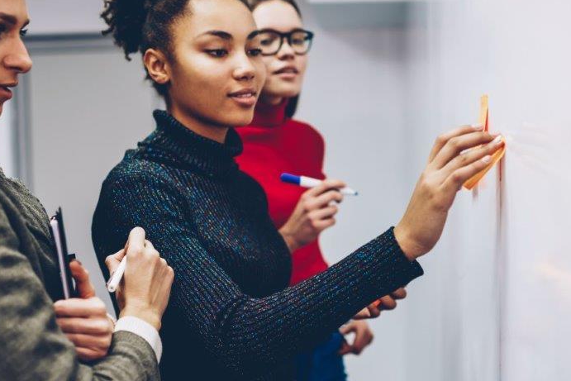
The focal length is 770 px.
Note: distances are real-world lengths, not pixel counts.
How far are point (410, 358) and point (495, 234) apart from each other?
2.19m

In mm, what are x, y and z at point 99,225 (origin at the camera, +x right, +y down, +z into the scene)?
(-261, 49, 1101)

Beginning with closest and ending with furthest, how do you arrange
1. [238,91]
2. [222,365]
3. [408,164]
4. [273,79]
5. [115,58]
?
[222,365], [238,91], [273,79], [408,164], [115,58]

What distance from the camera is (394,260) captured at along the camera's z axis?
934 mm

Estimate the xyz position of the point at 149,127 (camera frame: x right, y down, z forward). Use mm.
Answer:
(-627, -290, 3639)

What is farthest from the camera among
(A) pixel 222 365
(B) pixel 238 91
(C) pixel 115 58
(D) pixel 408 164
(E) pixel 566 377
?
(C) pixel 115 58

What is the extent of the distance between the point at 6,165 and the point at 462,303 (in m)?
2.69

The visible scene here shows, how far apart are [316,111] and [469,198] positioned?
2110 millimetres

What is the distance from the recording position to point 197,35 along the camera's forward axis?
1174mm

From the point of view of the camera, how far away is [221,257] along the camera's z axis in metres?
1.07

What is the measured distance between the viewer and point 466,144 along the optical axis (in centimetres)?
97

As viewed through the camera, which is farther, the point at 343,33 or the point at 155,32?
the point at 343,33

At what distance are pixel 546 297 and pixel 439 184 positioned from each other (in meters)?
0.18

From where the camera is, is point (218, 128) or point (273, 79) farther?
point (273, 79)

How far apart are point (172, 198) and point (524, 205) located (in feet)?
1.52

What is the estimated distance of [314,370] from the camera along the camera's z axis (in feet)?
5.37

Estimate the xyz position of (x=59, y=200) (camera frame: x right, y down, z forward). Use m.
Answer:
(-1.05, 0.05, 3.67)

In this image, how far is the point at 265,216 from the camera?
1.29m

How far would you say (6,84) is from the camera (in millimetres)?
837

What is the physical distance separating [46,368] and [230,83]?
0.60 metres

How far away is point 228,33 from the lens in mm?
1181

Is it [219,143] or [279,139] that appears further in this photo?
[279,139]

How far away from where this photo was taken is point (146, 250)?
3.00 ft
